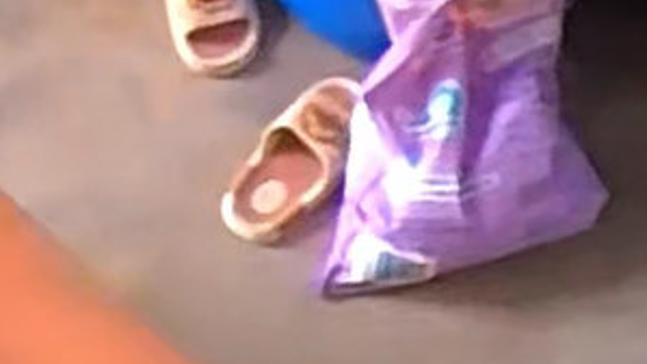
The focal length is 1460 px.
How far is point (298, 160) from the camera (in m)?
1.590
